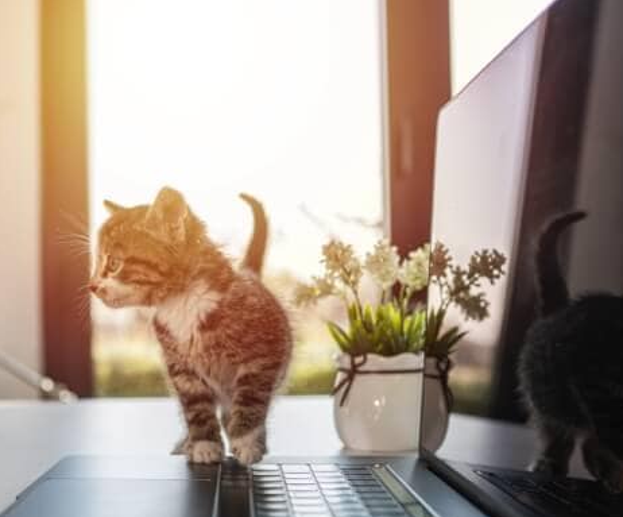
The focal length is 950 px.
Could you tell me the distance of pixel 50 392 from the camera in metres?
2.09

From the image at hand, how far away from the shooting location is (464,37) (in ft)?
7.88

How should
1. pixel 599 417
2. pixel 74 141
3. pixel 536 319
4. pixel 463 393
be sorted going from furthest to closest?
pixel 74 141, pixel 463 393, pixel 536 319, pixel 599 417

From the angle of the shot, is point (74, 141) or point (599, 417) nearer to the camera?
point (599, 417)

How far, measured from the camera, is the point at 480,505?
0.57m

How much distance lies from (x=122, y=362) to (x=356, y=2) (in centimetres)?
109

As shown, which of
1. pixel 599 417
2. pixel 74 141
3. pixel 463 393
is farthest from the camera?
pixel 74 141

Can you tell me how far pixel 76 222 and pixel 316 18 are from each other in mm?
811

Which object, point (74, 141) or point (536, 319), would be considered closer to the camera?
point (536, 319)

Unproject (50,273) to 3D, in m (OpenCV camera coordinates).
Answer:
(-0.63, 0.04, 2.33)

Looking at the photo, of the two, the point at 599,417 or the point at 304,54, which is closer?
the point at 599,417

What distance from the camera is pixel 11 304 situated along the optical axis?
2359 mm

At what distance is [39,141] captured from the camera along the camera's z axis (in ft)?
7.76

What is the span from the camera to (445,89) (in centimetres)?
238

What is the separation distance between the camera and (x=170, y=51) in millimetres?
2416

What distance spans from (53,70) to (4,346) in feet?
2.23

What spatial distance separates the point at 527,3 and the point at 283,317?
1.78 m

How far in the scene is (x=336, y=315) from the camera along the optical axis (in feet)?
3.39

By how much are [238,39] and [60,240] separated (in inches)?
26.7

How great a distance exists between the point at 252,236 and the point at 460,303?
1.06ft

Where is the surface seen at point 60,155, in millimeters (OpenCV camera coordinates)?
(-608, -247, 2338)

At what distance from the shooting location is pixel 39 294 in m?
2.36

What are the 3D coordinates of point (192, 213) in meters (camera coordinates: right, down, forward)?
(-0.10, -0.04, 0.83)
